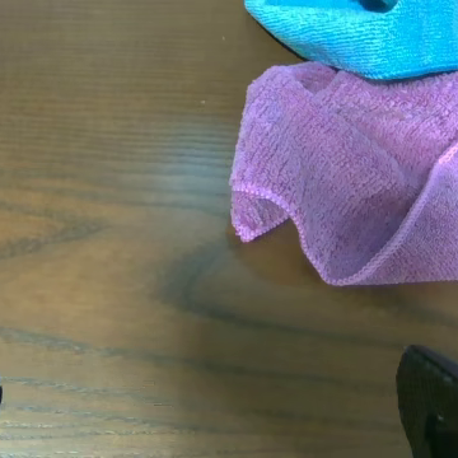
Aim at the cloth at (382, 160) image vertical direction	Up
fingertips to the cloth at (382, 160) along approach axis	14.2 cm
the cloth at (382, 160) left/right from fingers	Right 10.0 cm
